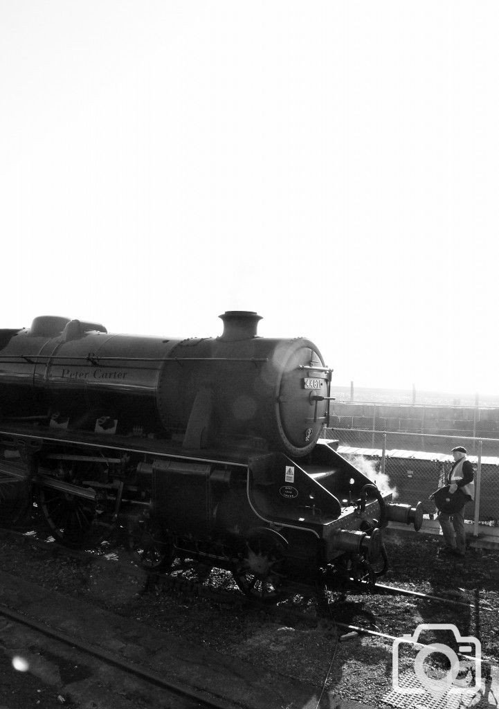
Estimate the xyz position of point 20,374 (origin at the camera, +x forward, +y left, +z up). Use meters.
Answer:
(9.41, 4.02, -0.36)

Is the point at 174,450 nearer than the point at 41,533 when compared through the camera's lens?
Yes

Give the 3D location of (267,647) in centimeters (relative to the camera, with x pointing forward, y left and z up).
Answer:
(555, -19, -303)

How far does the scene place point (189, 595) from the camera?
6.74 m

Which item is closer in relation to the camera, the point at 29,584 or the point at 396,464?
the point at 29,584

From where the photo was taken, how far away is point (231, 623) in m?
6.04

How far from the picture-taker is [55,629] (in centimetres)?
574

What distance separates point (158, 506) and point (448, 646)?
3685 millimetres

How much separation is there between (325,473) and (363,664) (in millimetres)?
2632

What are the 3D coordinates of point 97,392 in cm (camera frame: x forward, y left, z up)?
(823, 233, -58)

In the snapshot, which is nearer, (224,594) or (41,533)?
(224,594)

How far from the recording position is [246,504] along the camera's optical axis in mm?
6520

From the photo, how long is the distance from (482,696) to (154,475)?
424 centimetres

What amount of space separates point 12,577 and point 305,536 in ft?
13.5

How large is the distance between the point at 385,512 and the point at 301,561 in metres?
1.89

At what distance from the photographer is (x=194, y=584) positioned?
6941 mm

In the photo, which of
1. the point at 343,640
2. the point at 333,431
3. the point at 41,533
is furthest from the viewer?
the point at 333,431

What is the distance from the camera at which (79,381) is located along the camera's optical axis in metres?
8.45

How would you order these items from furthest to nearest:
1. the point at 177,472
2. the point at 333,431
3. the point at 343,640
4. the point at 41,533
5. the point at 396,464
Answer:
1. the point at 333,431
2. the point at 396,464
3. the point at 41,533
4. the point at 177,472
5. the point at 343,640

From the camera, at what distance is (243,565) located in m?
6.41

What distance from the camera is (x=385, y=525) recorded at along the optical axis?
7438 mm

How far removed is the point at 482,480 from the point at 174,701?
7838 millimetres

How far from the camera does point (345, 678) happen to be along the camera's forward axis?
16.4 ft
